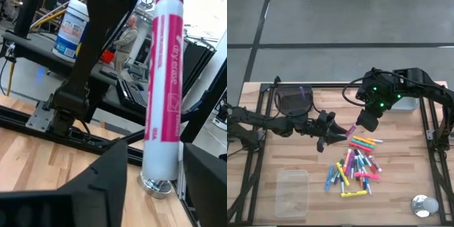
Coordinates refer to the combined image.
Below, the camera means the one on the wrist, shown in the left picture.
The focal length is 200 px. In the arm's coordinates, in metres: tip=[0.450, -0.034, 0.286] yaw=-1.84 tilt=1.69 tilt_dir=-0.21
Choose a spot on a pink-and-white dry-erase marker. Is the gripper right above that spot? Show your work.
Pink-and-white dry-erase marker: at (163, 95)
Where the gripper would land: (158, 150)
Offset right in the picture ≈ -0.009 m, ignoring height (the point only appears right of the landing spot because of the viewpoint)
Offset up in the picture ≈ 0.007 m
Picture right, in the arm's axes = (cos(yaw), sin(yaw)) = (cos(-1.84), sin(-1.84)) = (-0.266, -0.964)
Picture up, in the arm's axes = (-sin(yaw), cos(yaw)) = (0.964, -0.266)
Move = offset right * picture right + offset up * picture up = -0.009 * (-0.266, -0.964) + 0.007 * (0.964, -0.266) = (0.009, 0.007) m
New position = tip + move = (0.450, -0.034) + (0.009, 0.007) = (0.459, -0.027) m
Length of the move = sqrt(0.009^2 + 0.007^2) = 0.011 m
Lined up (within 0.02 m)? 0.011 < 0.02, so yes
